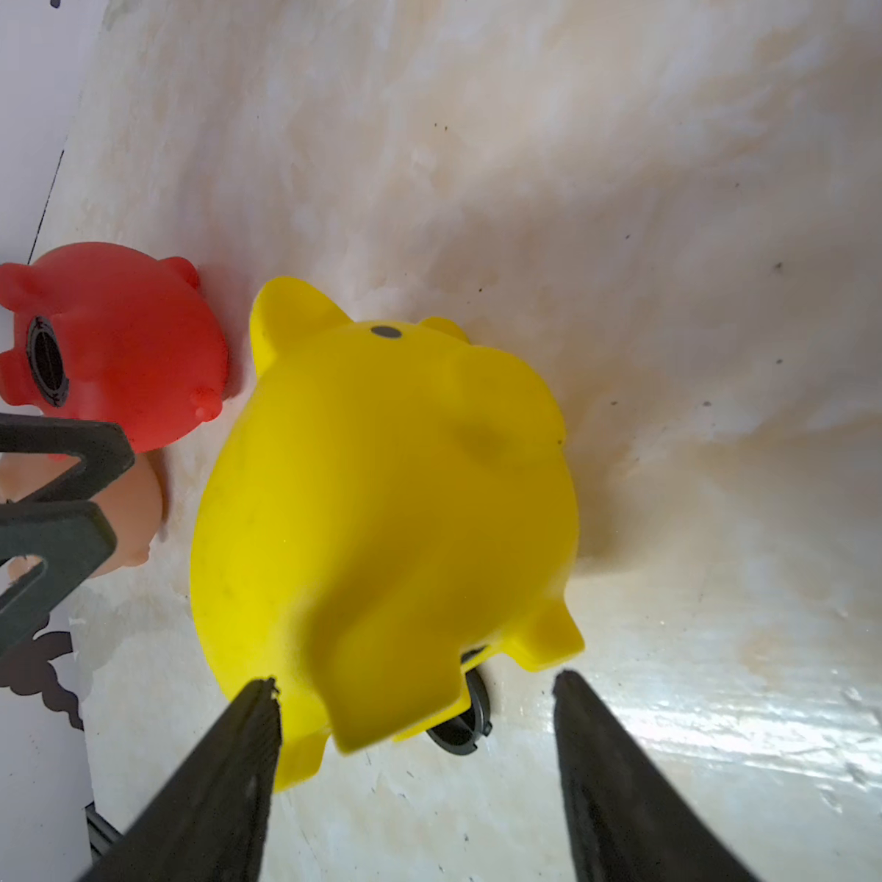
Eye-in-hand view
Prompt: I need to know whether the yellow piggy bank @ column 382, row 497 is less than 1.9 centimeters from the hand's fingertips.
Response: no

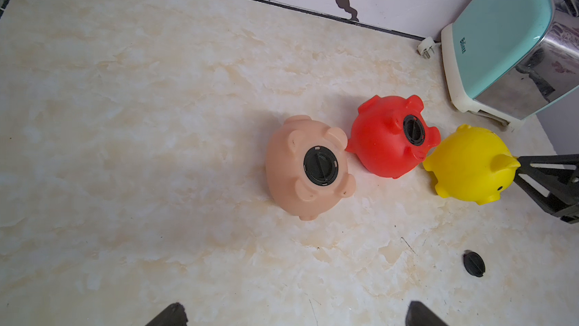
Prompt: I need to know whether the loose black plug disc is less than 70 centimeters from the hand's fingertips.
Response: yes

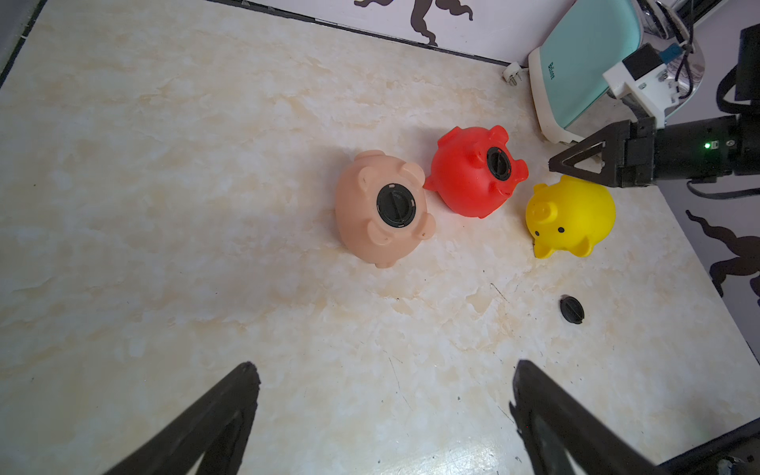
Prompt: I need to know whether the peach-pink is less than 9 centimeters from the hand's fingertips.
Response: no

